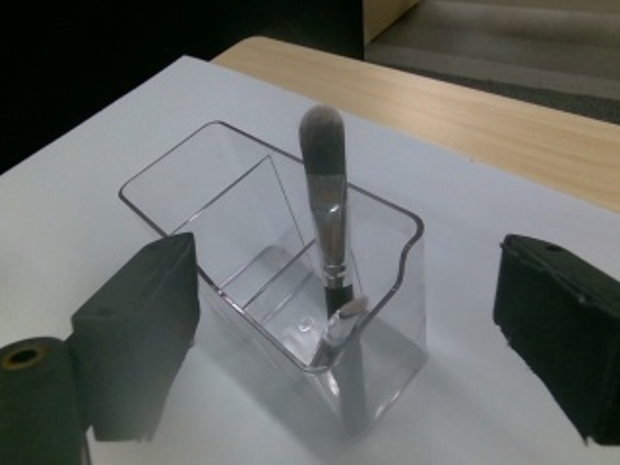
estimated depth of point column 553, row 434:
18 cm
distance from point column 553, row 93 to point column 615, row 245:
132 cm
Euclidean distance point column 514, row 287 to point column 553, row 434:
13 cm
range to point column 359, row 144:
33 cm
